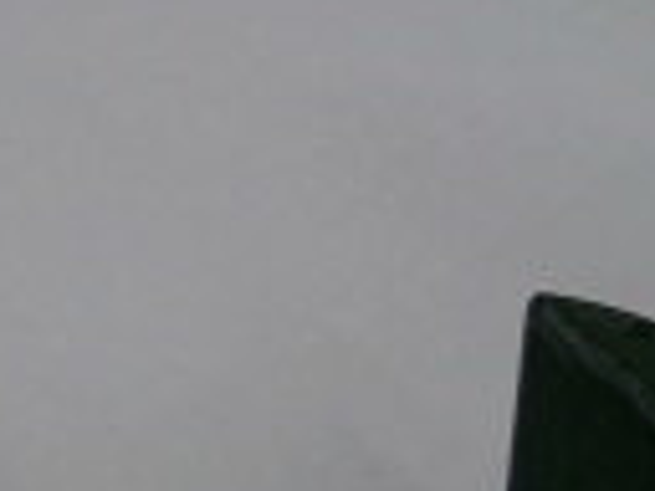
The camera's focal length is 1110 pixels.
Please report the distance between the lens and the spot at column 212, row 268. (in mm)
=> Approximately 212 mm.
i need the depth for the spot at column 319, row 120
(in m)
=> About 0.252 m from the camera.
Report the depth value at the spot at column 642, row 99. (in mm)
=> Looks like 268 mm.
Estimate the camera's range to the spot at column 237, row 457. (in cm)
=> Maybe 17.9 cm.
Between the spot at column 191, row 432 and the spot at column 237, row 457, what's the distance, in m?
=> Roughly 0.009 m.
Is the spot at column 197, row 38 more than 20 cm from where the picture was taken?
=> Yes
